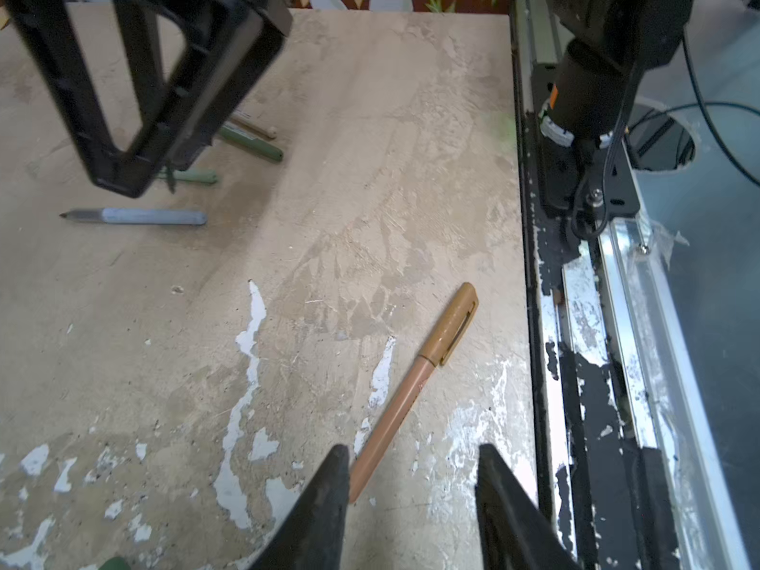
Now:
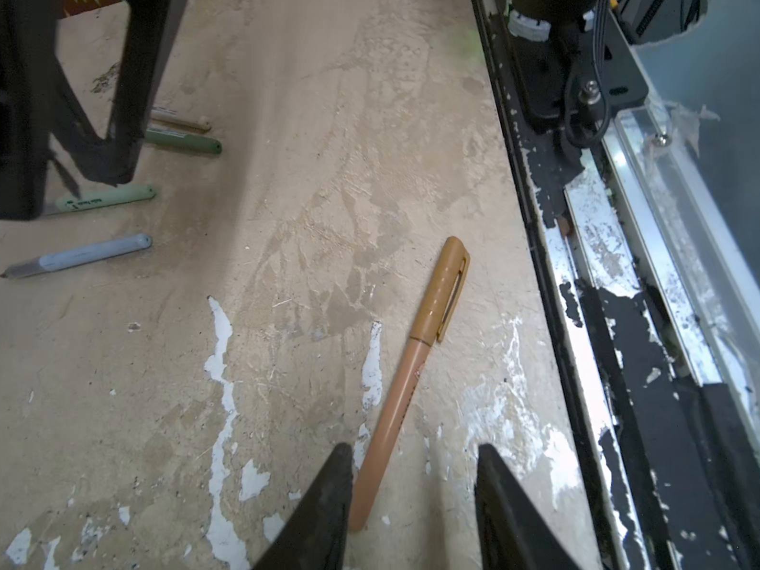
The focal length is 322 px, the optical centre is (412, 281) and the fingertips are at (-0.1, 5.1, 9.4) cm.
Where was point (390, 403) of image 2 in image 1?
[393, 406]
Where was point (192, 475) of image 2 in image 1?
[208, 429]
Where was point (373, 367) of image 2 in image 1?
[382, 373]
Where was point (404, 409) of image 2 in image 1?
[404, 413]
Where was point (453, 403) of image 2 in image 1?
[445, 417]
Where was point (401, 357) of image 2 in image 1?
[409, 370]
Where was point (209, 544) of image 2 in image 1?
[214, 492]
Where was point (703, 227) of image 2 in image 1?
[663, 325]
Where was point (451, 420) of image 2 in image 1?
[440, 431]
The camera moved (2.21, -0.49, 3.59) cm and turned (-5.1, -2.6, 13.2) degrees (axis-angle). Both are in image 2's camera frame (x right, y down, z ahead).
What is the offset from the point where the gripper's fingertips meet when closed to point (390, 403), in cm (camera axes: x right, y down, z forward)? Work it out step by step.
Match in image 1: (393, 406)
Lens distortion: small
With the camera's turn undone = (393, 406) rotated by (5.1, 2.6, -13.2) degrees = (433, 374)
Shift in x = 433 - 390 = 43 px
Pixels from centre = 433 - 412 = 21 px
Depth = (focal length * move right - pixels from centre * move ahead) / shift = (322 * 2.21 - 21 * 3.59) / 43 = (711.62 - 75.39) / 43 = 636.23 / 43 = 14.8 cm
Right of the camera ≈ -1.0 cm
Down from the camera ≈ 5.3 cm
Offset = (right, down, depth) - fingertips = (-1.0, 5.3, 14.8) - (-0.1, 5.1, 9.4) = (-0.9, 0.2, 5.4) cm
Would the fingertips close on that exact spot? no
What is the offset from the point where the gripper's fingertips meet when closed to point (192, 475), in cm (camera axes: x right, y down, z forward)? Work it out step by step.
Match in image 1: (208, 429)
Lens distortion: small
With the camera's turn undone = (208, 429) rotated by (5.1, 2.6, -13.2) degrees = (269, 430)
Shift in x = 269 - 192 = 77 px
Pixels from centre = 269 - 412 = -143 px
Depth = (focal length * move right - pixels from centre * move ahead) / shift = (322 * 2.21 - (-143) * 3.59) / 77 = (711.62 - (-513.37)) / 77 = 1224.99 / 77 = 15.9 cm
Right of the camera ≈ -10.9 cm
Down from the camera ≈ 9.0 cm
Offset = (right, down, depth) - fingertips = (-10.9, 9.0, 15.9) - (-0.1, 5.1, 9.4) = (-10.8, 3.9, 6.5) cm
Would the fingertips close on that exact spot? no
